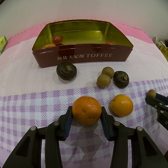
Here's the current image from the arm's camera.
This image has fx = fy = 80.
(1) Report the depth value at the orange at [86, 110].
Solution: 0.09 meters
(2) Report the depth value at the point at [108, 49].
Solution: 0.15 meters
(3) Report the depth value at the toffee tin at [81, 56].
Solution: 0.16 meters
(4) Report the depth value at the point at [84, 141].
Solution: 0.10 meters
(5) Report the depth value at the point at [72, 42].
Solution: 0.22 meters
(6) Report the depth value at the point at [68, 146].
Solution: 0.10 meters
